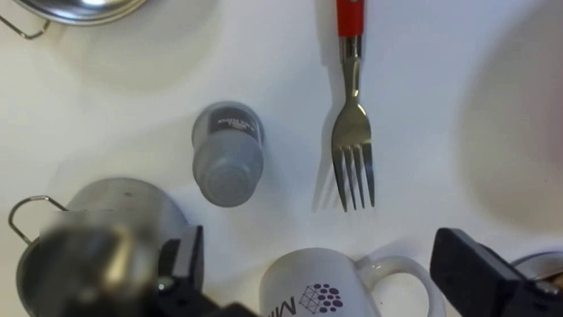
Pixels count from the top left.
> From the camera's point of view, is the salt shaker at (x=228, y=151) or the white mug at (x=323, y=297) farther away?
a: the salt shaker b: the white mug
b
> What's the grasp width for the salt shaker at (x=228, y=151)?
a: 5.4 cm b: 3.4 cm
b
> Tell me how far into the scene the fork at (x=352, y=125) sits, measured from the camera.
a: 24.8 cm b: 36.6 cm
a
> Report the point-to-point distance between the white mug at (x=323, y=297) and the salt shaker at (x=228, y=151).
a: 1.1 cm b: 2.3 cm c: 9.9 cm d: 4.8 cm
c
